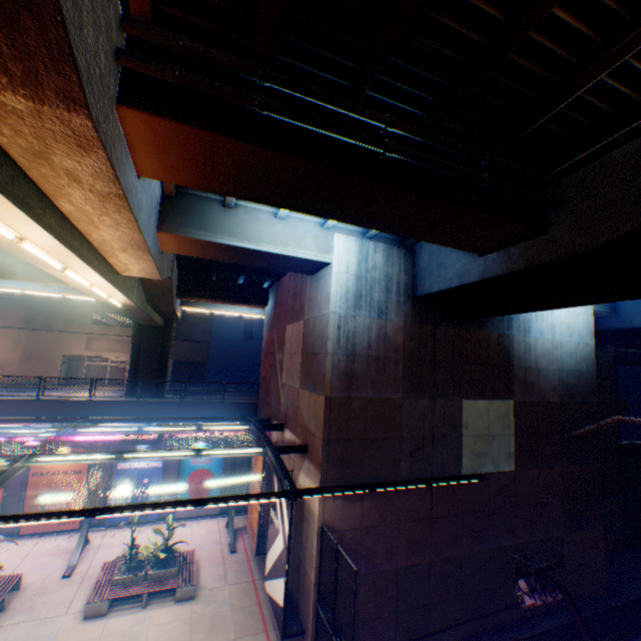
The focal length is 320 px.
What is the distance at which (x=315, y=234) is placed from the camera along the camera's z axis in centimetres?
1180

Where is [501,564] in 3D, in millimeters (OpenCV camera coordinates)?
(7549, 10183, 13383)

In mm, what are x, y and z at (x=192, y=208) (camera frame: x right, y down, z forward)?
(-4109, -3593, 10312)

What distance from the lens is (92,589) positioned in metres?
12.8

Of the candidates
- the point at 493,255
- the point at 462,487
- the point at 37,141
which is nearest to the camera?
the point at 37,141

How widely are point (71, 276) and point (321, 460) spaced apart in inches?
398

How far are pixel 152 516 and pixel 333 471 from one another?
14648 mm

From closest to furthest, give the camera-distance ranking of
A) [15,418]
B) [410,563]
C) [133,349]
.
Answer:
[410,563] → [15,418] → [133,349]

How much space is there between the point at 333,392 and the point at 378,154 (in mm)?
7722

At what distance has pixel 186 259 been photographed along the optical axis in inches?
731

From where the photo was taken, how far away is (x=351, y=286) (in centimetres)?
1208

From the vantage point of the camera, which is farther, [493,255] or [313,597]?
[313,597]

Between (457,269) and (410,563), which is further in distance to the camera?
(410,563)

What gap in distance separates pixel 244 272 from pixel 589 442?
2057 cm

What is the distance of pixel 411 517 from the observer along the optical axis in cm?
1206

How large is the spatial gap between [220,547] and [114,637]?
20.2 feet

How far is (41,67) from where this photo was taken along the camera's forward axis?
135 inches

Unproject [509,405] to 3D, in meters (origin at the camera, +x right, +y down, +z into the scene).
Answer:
(8.49, 3.80, 14.41)

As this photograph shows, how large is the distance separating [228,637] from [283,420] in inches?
314

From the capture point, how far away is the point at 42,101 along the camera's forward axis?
12.4 feet

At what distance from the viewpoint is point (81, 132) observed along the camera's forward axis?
13.9 feet

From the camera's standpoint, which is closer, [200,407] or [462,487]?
[462,487]

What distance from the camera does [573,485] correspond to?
15.4 m
